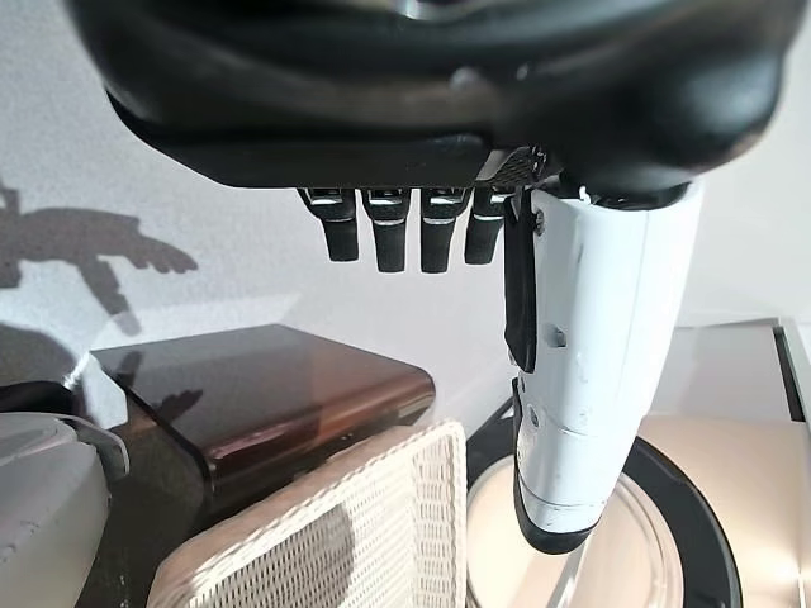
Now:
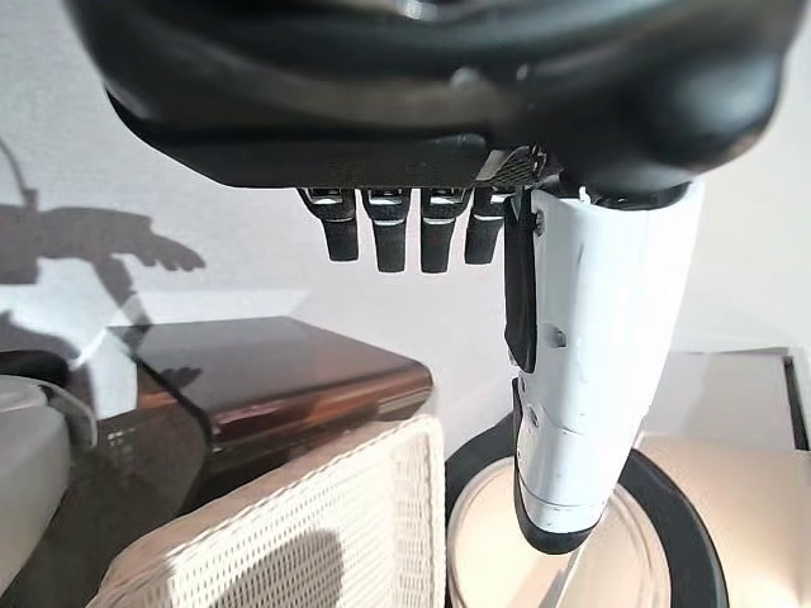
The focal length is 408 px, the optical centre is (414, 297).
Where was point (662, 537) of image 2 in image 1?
[669, 523]
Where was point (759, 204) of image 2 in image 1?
[744, 178]
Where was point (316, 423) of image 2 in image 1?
[317, 445]
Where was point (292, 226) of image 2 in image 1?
[277, 230]
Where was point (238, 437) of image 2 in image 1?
[239, 469]
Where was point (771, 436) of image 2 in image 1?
[765, 408]
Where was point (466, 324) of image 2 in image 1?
[461, 316]
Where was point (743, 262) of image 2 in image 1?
[730, 237]
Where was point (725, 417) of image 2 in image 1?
[720, 392]
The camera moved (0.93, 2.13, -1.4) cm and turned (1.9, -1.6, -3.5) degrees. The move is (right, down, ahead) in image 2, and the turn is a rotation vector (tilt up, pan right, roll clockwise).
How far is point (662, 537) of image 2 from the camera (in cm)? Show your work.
Match in image 1: (669, 523)
Lens distortion: small
Without the rotation = (669, 523) rotated by (-1.9, 1.6, 3.5) degrees = (675, 562)
Parallax in y = 562 - 537 = 25 px
Pixels from centre = 562 - 297 = 265 px
Depth = (focal length · move down - pixels from centre · move ahead) / parallax = (408 · 2.13 - 265 · (-1.4)) / 25 = (869.04 - (-371)) / 25 = 1240.04 / 25 = 49.6 cm
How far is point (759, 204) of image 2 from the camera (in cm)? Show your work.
Match in image 1: (744, 178)
Lens distortion: small
Without the rotation = (744, 178) rotated by (-1.9, 1.6, 3.5) degrees = (767, 211)
Parallax in x = 767 - 759 = 8 px, too small to triangulate
Estimated depth ≈ 110.5 cm
